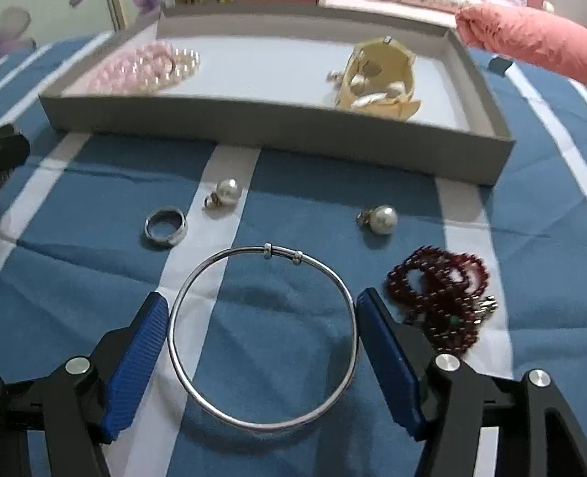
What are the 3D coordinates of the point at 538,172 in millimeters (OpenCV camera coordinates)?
(174, -41, 191)

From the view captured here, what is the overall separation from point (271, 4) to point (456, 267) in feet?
1.032

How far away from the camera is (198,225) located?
0.535 feet

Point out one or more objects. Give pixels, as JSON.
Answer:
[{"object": "closed silver bangle", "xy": [264, 420]}, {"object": "dark red bead bracelet", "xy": [444, 298]}, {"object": "silver ring", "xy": [166, 227]}]

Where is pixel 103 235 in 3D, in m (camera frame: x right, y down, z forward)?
(-0.099, 0.000, 0.158)

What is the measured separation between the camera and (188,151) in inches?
7.71

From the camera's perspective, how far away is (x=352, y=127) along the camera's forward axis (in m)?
0.170

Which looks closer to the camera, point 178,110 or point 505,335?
point 505,335

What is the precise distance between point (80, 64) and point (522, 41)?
1147mm

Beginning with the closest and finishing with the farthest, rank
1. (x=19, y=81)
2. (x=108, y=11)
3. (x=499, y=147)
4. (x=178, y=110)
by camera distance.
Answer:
(x=499, y=147) < (x=178, y=110) < (x=19, y=81) < (x=108, y=11)

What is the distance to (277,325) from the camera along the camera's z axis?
0.134 metres

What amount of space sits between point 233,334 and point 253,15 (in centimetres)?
32.5

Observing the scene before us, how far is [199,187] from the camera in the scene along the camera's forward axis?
17.9 cm

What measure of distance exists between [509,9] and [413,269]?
4.260 ft

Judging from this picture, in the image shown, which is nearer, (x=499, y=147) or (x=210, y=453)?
(x=210, y=453)

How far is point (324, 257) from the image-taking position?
15.3 centimetres

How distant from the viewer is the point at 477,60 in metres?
0.301

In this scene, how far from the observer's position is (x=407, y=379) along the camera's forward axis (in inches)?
2.90
